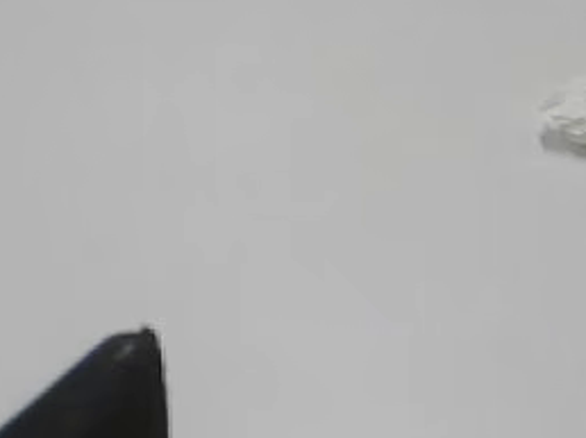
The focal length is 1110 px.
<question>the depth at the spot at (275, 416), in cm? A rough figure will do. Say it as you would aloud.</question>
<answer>Thirty-nine centimetres</answer>
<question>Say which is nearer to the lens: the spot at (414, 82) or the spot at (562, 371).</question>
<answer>The spot at (562, 371)</answer>
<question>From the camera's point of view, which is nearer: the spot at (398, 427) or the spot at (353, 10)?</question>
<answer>The spot at (398, 427)</answer>
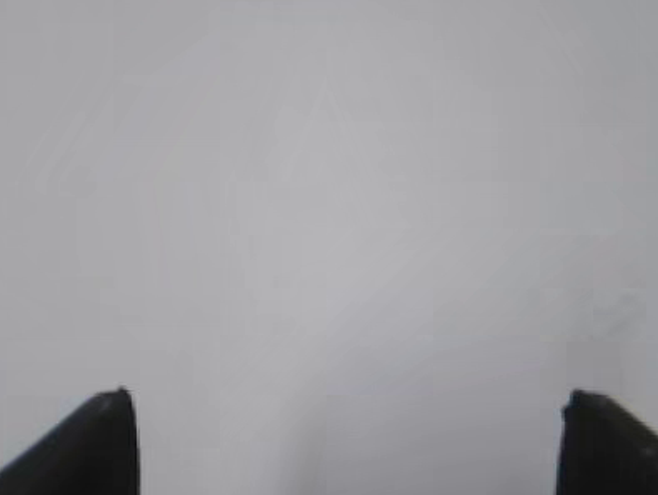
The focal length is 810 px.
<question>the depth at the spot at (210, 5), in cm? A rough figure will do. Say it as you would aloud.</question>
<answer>Thirty-two centimetres</answer>
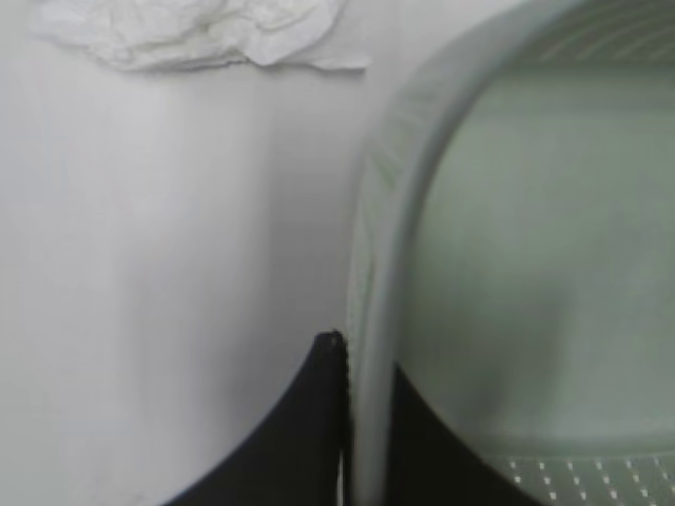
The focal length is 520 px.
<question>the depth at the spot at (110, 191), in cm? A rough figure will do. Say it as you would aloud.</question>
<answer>Eighteen centimetres</answer>
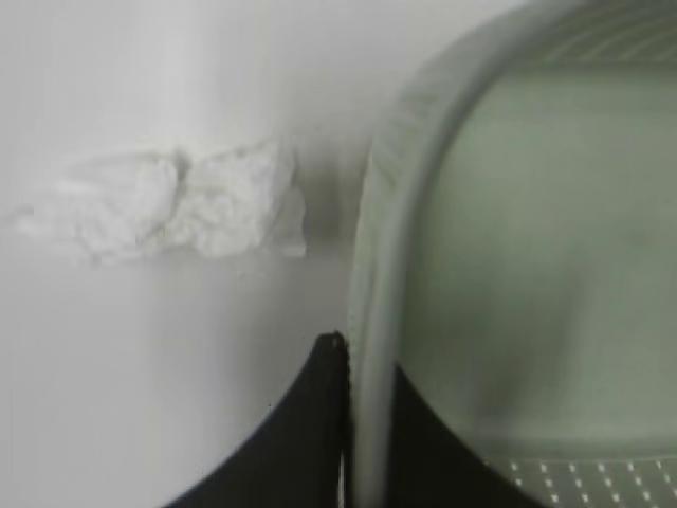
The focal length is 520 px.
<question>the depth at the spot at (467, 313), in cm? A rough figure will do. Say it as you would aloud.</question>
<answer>Eighteen centimetres</answer>
